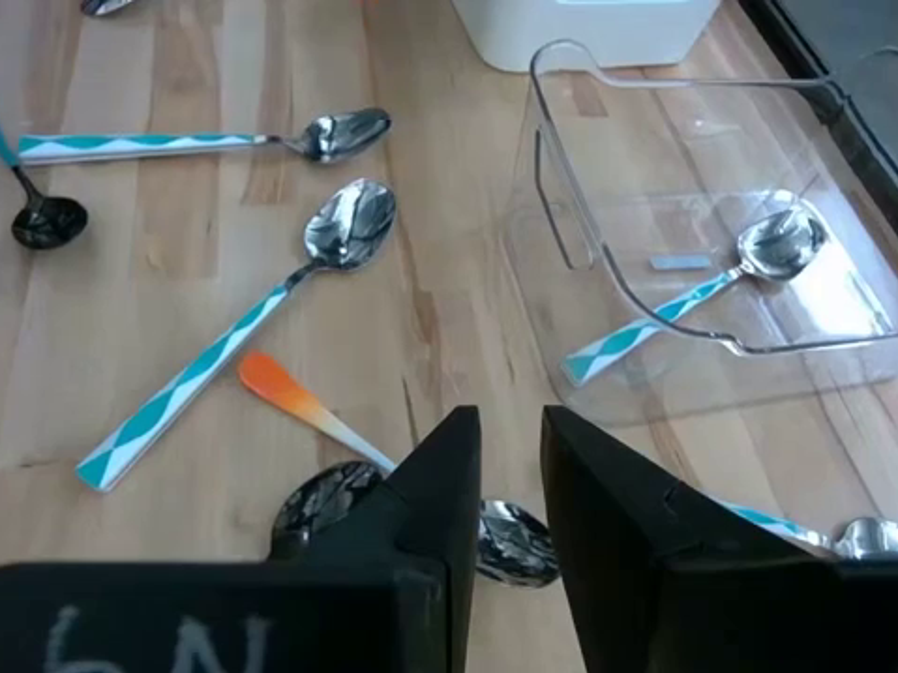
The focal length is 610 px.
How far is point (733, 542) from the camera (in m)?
0.06
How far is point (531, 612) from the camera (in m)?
0.26
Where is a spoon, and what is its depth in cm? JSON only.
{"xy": [349, 225], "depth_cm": 32.0}
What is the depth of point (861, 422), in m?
0.34
